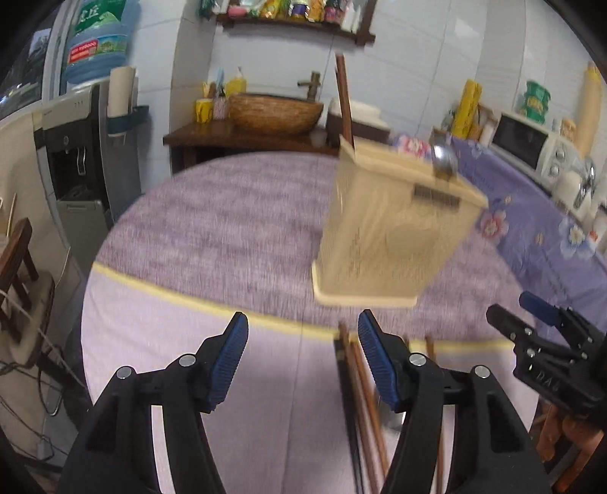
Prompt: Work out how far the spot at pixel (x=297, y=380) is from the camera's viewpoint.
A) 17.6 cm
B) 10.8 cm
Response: A)

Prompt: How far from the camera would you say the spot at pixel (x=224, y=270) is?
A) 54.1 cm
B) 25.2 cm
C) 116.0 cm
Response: B)

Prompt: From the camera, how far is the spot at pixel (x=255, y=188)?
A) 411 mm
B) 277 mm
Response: A)

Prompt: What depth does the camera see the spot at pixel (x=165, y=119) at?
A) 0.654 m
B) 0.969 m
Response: A)

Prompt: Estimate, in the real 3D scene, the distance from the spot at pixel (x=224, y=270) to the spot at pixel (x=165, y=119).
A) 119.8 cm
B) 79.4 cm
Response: B)

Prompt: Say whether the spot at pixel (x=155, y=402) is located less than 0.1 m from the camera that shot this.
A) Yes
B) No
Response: A)

